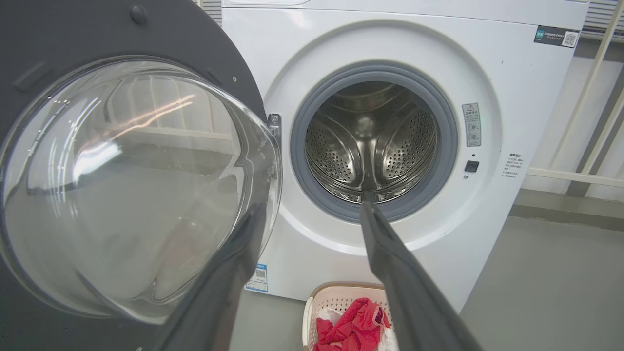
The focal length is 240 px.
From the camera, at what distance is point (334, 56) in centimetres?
44.1

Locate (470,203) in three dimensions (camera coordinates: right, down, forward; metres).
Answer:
(0.334, 0.031, 0.499)

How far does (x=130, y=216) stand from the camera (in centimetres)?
24.2

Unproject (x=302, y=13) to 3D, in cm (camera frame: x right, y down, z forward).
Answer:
(-2.0, -30.9, 41.0)

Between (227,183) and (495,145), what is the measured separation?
49.2 centimetres

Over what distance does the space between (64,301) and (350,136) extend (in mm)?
799

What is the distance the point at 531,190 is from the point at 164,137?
195.8 centimetres

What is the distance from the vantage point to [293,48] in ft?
1.42

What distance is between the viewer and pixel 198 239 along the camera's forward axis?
1.126ft

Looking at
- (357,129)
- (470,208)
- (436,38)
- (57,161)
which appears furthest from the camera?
(357,129)

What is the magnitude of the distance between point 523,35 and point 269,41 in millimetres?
427

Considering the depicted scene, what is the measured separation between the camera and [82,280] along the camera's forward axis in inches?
8.06

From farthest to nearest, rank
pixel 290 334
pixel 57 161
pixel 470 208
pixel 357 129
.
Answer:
pixel 357 129
pixel 290 334
pixel 470 208
pixel 57 161

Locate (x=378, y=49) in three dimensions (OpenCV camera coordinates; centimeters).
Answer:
(11.7, -25.2, 42.4)

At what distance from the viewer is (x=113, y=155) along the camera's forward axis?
0.712ft

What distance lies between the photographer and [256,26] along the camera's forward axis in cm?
42.8

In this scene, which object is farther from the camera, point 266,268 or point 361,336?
point 266,268

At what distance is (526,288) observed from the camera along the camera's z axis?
0.80 m

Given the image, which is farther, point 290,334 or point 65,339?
point 290,334

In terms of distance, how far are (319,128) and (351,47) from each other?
0.44 m

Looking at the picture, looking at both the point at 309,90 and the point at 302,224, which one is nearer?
the point at 309,90

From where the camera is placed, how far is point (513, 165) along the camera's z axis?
44.2cm

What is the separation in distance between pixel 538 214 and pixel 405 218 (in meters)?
1.23
